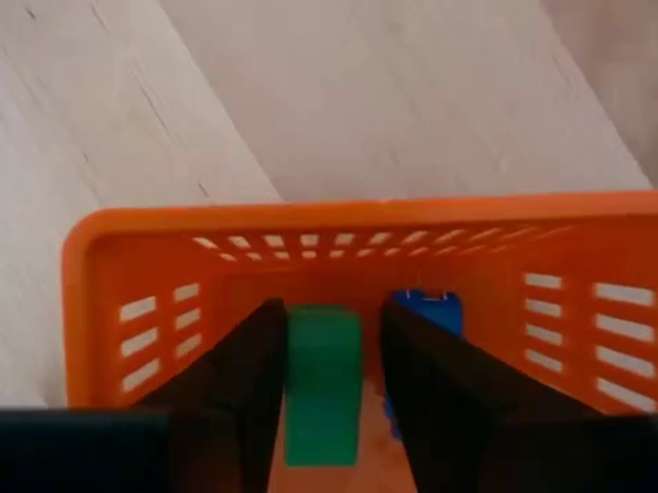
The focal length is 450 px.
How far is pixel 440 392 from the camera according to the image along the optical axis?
73 mm

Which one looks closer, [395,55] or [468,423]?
[468,423]

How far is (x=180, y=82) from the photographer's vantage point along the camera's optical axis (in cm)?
12.6

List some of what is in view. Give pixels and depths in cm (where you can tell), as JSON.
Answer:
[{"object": "green stapler", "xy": [320, 377], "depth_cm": 9.5}, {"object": "blue stapler", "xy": [424, 314]}]

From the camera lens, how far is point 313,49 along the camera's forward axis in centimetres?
12.8

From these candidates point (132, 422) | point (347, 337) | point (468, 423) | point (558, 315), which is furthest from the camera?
point (558, 315)

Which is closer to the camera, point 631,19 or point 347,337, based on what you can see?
point 347,337

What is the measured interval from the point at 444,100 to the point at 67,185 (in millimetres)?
113

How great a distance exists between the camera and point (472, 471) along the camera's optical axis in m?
0.06

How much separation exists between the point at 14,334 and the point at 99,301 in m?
0.08

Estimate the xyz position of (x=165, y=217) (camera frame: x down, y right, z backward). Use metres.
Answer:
(-0.005, -0.027, -0.072)

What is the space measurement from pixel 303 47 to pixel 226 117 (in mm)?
30

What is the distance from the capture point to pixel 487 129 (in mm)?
131

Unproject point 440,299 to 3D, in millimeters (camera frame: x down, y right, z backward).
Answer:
(15, 31, -126)

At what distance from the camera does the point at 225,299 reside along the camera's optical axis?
0.13 m

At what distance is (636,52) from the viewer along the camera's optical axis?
0.436ft

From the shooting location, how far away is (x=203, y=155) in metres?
0.13

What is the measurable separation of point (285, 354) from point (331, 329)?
11mm
